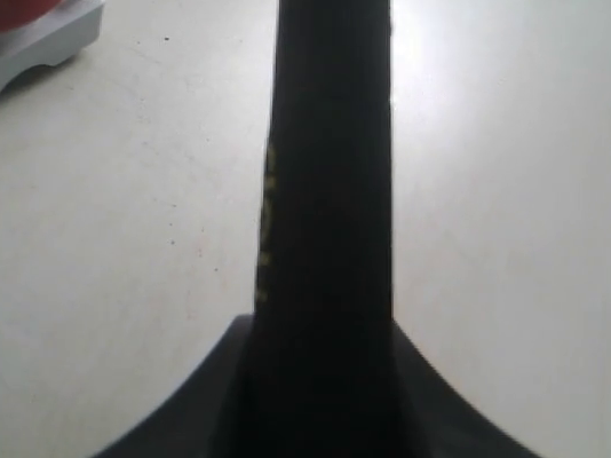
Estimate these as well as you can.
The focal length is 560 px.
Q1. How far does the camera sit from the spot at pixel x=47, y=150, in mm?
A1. approx. 193 mm

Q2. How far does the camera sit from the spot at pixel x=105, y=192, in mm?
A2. approx. 197 mm

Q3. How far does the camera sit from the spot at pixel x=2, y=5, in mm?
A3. approx. 157 mm

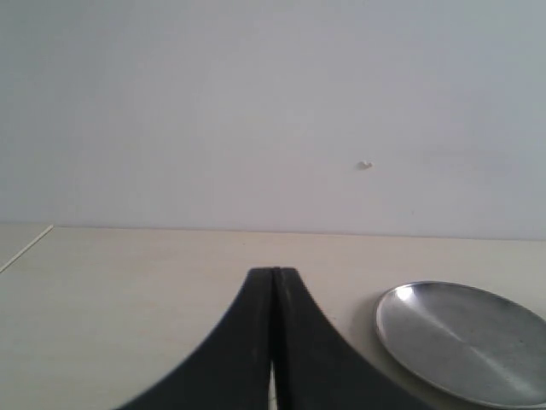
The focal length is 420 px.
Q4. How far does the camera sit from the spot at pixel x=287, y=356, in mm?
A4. approx. 76 mm

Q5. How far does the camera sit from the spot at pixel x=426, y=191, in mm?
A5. approx. 679 mm

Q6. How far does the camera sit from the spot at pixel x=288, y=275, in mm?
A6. approx. 111 mm

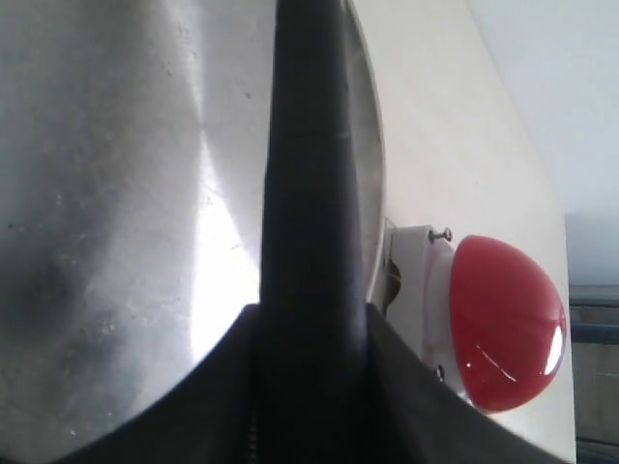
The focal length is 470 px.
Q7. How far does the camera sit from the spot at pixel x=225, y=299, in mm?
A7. approx. 150 mm

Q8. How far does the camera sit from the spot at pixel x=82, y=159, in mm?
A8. approx. 116 mm

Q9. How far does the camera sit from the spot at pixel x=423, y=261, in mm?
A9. approx. 237 mm

